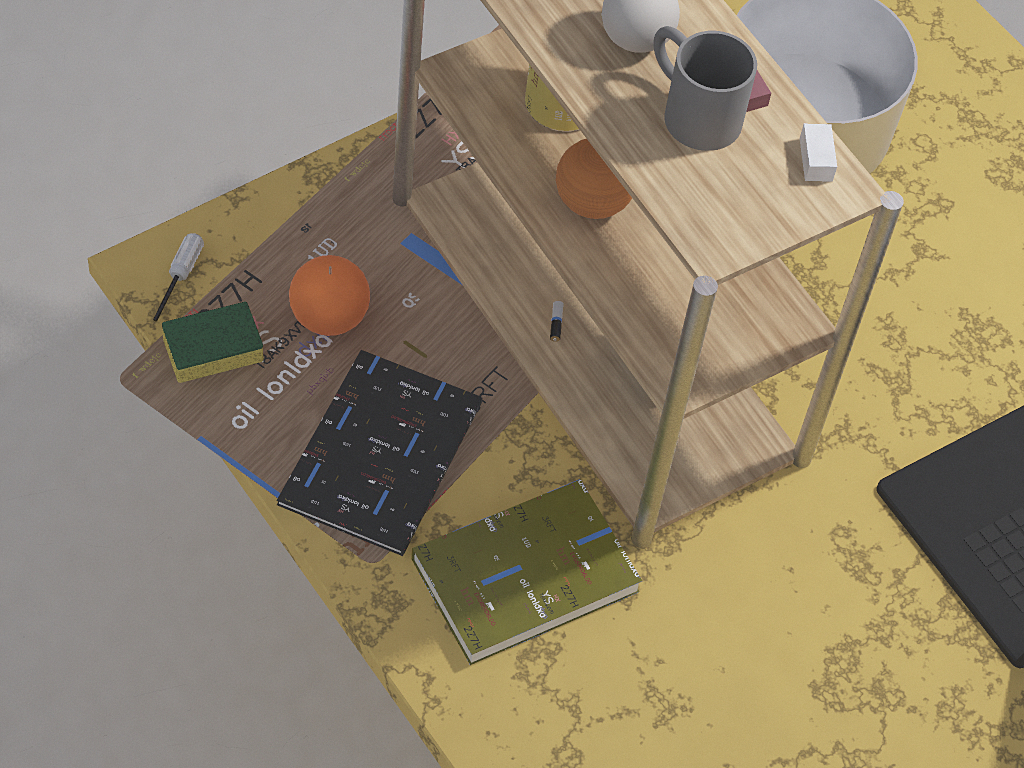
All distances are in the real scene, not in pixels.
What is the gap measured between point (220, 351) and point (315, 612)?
657 millimetres

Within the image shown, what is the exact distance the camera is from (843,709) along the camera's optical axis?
209.4cm

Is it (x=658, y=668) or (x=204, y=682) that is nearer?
(x=658, y=668)

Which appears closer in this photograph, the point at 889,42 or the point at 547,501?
the point at 547,501

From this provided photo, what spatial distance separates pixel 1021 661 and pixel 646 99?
0.64 metres

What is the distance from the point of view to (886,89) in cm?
248.8

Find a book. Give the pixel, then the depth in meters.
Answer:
(525, 571), 2.123 meters

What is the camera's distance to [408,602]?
6.956 ft

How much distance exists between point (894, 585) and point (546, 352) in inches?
16.28

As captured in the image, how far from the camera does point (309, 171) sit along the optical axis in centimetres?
239.4

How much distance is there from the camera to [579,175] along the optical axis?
6.791 ft

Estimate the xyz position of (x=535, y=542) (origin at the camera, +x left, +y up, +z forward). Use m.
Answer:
(-0.022, -0.149, 2.141)

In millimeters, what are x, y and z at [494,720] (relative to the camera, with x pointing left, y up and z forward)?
(16, -305, 2060)

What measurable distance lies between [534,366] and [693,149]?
16.48 inches

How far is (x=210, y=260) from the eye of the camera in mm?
2320

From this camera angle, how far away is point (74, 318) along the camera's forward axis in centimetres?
301.2

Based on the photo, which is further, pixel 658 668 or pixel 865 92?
pixel 865 92

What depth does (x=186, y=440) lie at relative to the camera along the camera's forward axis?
2.92m
